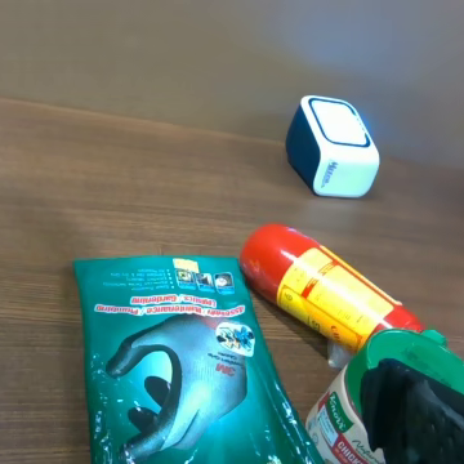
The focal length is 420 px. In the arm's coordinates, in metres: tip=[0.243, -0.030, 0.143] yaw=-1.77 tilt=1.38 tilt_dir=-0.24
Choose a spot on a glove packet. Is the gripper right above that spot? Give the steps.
Glove packet: pixel (186, 361)
Going straight down, the gripper lands: below the image
Gap right in the image ≈ 0.038 m
Gap up in the image ≈ 0.110 m
Image right, in the arm's axes = (cos(yaw), sin(yaw)) = (cos(-1.77), sin(-1.77)) = (-0.198, -0.980)
Image up, in the arm's axes = (-sin(yaw), cos(yaw)) = (0.980, -0.198)
Move = gap right × image right + gap up × image up = 0.038 × (-0.198, -0.980) + 0.110 × (0.980, -0.198) = (0.100, -0.059) m
Target = tip + move = (0.243, -0.030) + (0.100, -0.059) = (0.343, -0.089) m
Distance to move = √(0.100² + (-0.059)²) = 0.116 m
Lined up (within 0.02 m)? 0.116 ≥ 0.02, so no
